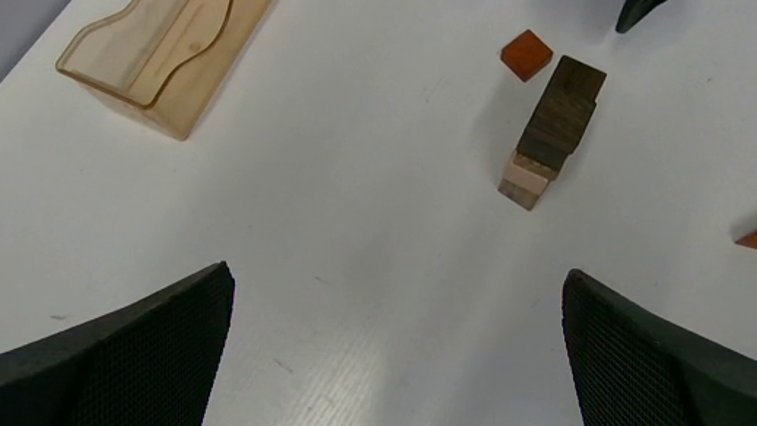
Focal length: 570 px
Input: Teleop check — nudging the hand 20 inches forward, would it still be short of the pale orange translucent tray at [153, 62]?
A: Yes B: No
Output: B
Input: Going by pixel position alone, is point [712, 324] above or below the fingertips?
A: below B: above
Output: A
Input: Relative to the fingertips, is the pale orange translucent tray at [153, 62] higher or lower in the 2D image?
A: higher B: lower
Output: A
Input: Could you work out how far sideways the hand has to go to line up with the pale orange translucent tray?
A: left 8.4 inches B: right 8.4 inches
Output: A
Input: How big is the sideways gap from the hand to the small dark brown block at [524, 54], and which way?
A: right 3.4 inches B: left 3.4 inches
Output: A
